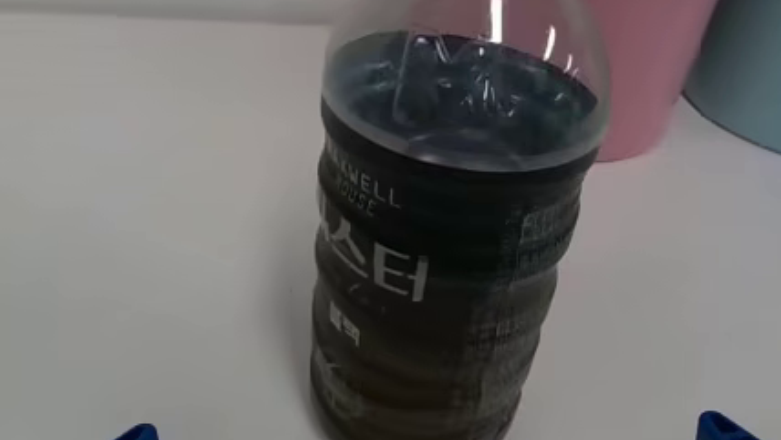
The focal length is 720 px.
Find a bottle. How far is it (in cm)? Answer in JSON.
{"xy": [464, 117], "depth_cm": 14.8}
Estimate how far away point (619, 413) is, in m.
0.250
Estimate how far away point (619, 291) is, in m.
0.306
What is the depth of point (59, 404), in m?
0.226
